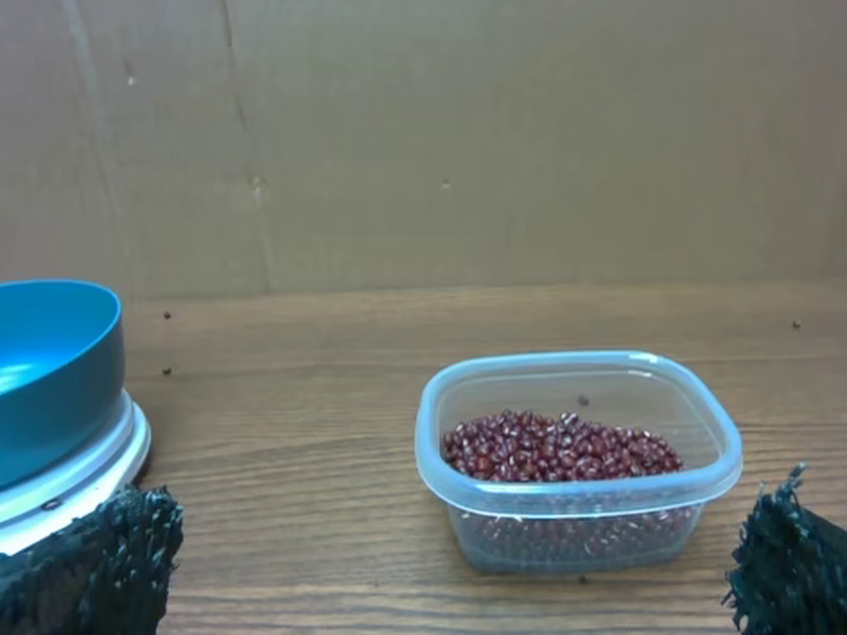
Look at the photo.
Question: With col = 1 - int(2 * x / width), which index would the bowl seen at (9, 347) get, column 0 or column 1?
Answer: Column 1

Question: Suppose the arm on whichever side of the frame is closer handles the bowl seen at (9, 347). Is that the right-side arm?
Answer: No

